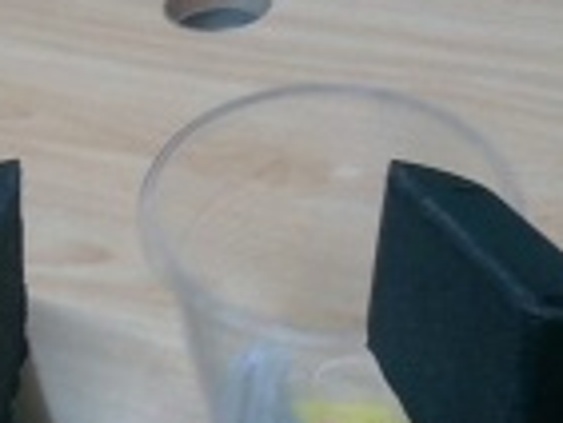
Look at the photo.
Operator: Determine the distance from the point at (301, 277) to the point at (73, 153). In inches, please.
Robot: ~5.6 inches
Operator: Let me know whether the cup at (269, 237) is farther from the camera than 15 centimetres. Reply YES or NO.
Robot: YES
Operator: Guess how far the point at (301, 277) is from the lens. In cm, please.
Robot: ~21.5 centimetres
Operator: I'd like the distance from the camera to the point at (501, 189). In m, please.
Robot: ~0.171 metres
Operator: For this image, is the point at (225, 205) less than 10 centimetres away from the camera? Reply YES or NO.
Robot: NO
